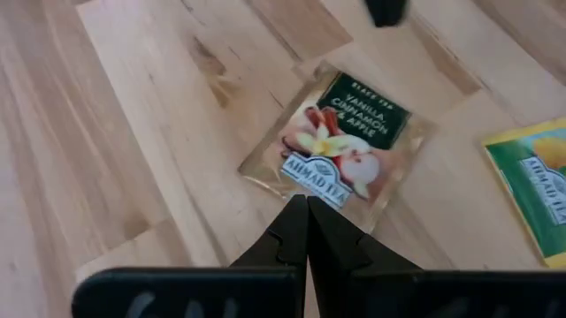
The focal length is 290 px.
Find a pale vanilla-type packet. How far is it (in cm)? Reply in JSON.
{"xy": [334, 151], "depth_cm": 13.5}
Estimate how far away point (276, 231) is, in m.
0.07
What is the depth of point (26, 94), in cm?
14.4
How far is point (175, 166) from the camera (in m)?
0.13
